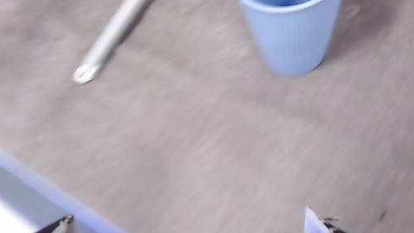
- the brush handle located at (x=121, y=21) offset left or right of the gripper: 7.9 cm left
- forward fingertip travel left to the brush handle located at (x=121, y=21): 32.2 cm
